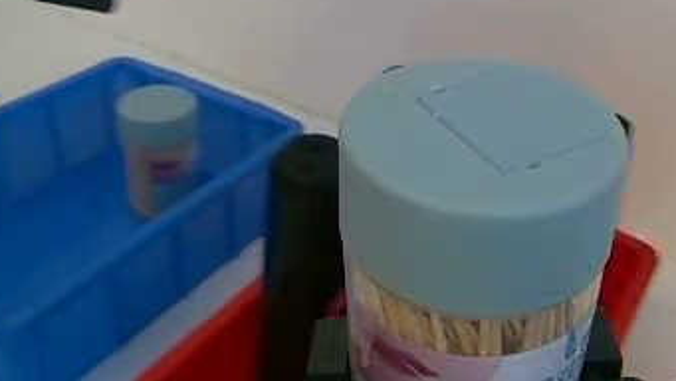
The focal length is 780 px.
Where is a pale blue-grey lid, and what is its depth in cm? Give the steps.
Location: (482, 167)
Opposite edges: (339, 189), (621, 189)
Apparent span = 621 - 339 = 282 px
Physical span ~ 4.3 cm
Distance from the camera = focal length * physical span / apparent span = 780 * 4.3 / 282 = 11.9 cm
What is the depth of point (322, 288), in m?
0.342
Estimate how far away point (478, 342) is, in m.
0.119
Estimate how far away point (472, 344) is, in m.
0.119
